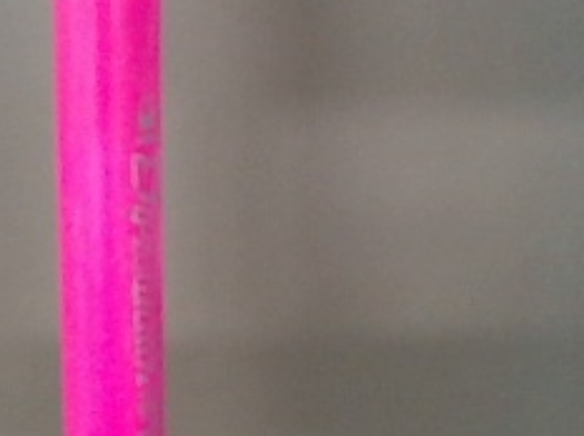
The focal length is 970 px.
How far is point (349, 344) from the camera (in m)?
0.21
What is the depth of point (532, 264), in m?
0.20
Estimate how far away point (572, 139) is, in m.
0.19
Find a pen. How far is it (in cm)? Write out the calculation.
Location: (106, 189)
Edge pixels: (57, 142), (162, 140)
Apparent size = sqrt((162 - 57)^2 + (142 - 140)^2) = 105 px
Physical size ≈ 1.5 cm
Distance from the camera = focal length * physical size / apparent size = 970 * 1.5 / 105 = 13.9 cm
